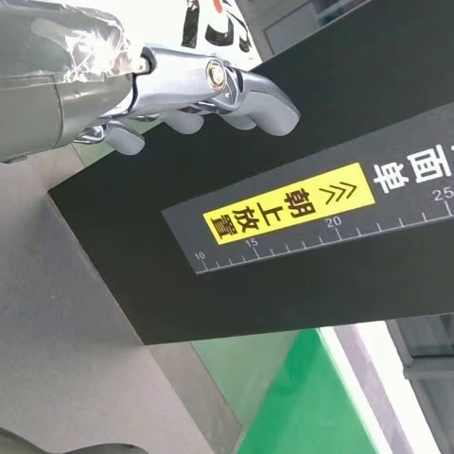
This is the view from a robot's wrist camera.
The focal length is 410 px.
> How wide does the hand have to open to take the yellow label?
about 18 mm
